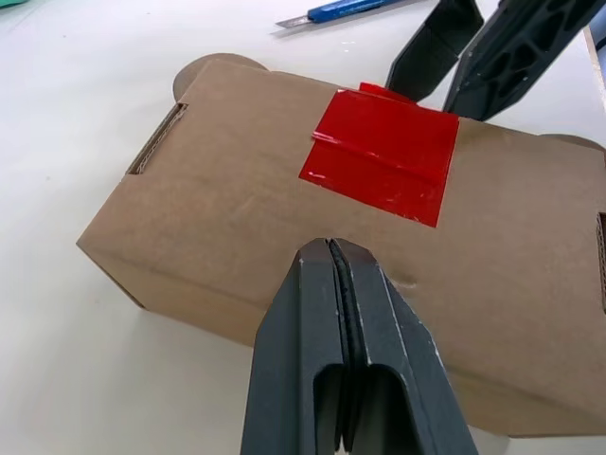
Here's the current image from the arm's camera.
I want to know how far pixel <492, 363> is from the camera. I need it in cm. 8.5cm, roughly.
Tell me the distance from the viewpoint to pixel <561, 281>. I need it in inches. Roughly 3.8in from the viewpoint.
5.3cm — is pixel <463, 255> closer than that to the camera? Nope
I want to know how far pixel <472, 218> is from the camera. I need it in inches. Roughly 4.2in from the viewpoint.
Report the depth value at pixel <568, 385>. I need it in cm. I'd say 8.3cm.
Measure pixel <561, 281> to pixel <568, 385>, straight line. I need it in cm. That's roughly 2.7cm.
